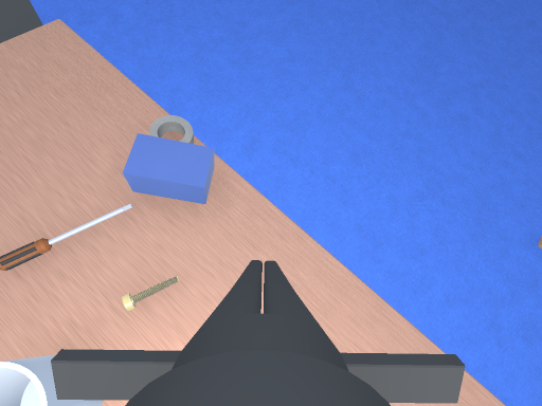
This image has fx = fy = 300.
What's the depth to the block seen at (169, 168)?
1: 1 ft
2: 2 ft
1
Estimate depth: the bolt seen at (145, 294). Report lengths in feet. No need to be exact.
1 ft
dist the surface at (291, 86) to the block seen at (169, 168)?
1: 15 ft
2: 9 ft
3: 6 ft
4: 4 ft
4
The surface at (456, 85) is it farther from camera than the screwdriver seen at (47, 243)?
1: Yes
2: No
1
